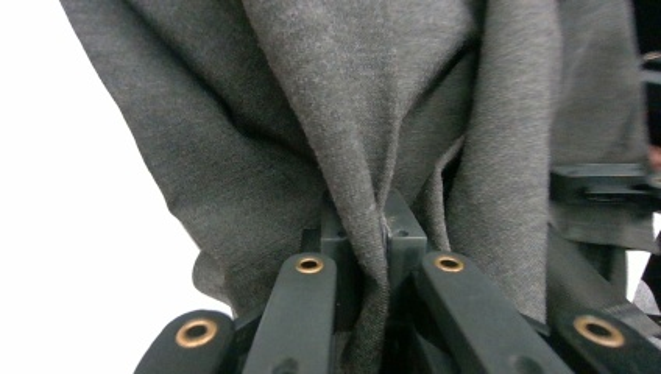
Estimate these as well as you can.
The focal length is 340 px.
- Depth comparison between the white desk at 70,234 and the dark grey garment at 343,117: which is farther?
- The white desk.
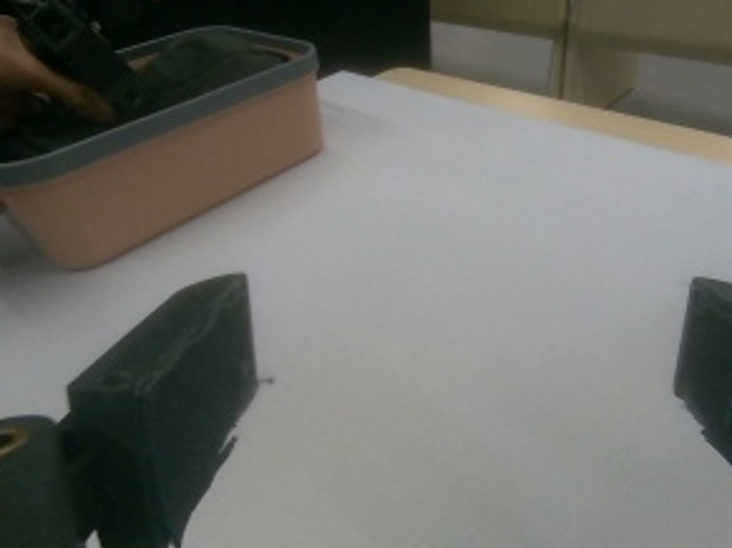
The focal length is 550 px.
- Depth comparison between the spot at pixel 94,134 and the spot at pixel 579,463: which is farther?
- The spot at pixel 94,134.
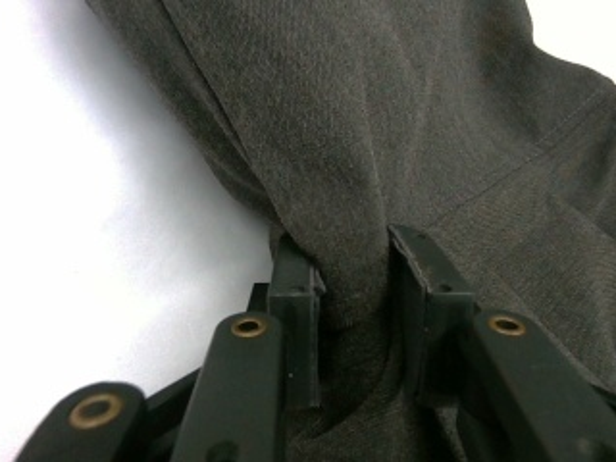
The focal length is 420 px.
- Depth comparison between the spot at pixel 29,245 and the cloth at 449,124: which is farther?
- The cloth at 449,124.
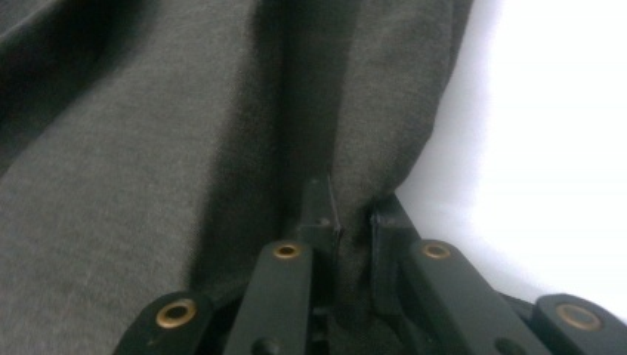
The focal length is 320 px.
- Depth comparison between the cloth at 355,244 and the spot at pixel 135,86: which is farther?
- The spot at pixel 135,86.
